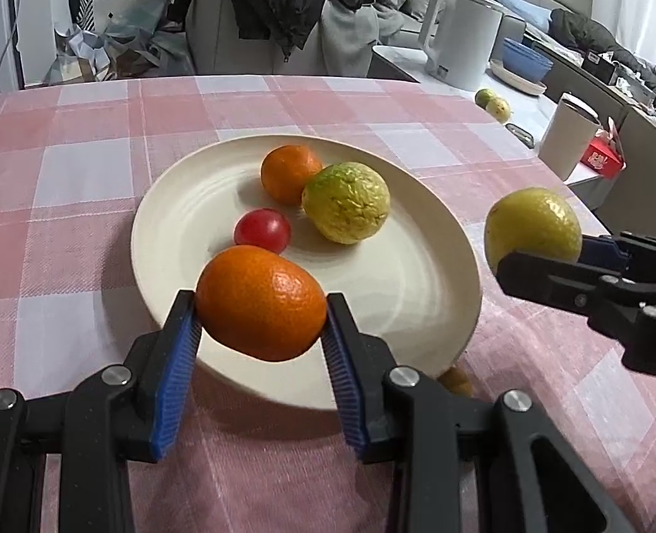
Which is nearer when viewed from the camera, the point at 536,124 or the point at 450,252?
the point at 450,252

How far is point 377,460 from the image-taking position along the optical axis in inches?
2.92

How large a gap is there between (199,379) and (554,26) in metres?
2.781

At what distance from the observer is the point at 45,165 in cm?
26.8

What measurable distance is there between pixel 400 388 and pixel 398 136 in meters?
0.405

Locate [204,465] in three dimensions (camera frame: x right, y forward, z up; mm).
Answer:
(-56, 170, -102)

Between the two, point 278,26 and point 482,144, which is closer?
point 482,144

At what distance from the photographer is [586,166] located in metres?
0.838

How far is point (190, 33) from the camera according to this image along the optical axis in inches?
51.78

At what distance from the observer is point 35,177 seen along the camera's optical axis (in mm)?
255

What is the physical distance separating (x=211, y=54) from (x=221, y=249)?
1.295 meters

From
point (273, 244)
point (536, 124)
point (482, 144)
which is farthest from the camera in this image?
point (536, 124)

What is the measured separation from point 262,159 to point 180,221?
0.313 ft

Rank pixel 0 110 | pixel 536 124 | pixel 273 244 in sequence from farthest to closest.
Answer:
pixel 536 124 → pixel 0 110 → pixel 273 244

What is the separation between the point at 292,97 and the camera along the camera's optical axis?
17.44 inches

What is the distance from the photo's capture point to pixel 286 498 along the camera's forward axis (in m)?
0.170

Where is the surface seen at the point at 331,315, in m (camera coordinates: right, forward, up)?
(0.001, 0.115, -0.014)

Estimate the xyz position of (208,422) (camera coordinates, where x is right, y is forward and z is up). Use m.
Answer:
(-0.059, 0.185, -0.083)

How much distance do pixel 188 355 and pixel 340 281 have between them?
172 mm

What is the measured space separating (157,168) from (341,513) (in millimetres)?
292

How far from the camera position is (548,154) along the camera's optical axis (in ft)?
2.297

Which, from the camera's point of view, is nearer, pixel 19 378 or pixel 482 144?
pixel 19 378

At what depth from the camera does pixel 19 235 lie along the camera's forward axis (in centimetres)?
21.6
